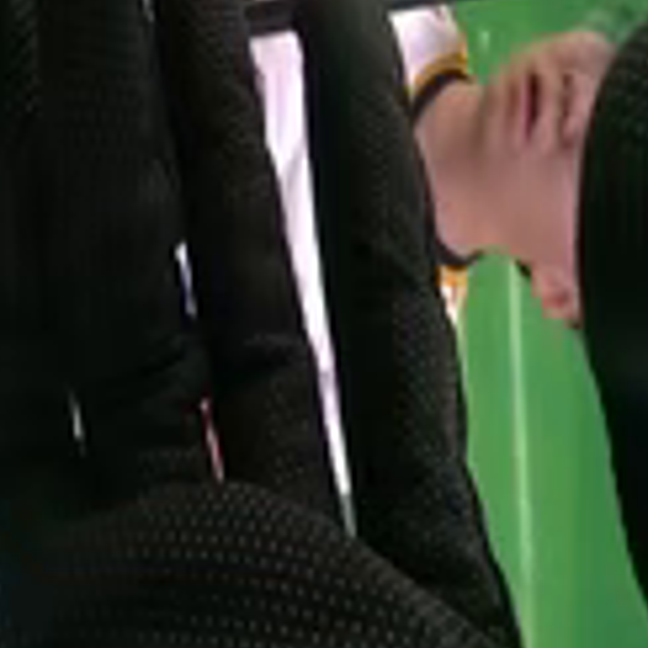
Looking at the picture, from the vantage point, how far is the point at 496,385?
1.512 meters

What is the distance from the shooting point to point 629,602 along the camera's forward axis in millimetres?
1503

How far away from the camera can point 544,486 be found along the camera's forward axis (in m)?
1.509

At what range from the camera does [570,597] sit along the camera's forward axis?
4.942 ft

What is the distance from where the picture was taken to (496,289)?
4.970ft

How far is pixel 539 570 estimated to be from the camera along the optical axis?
1.508 metres
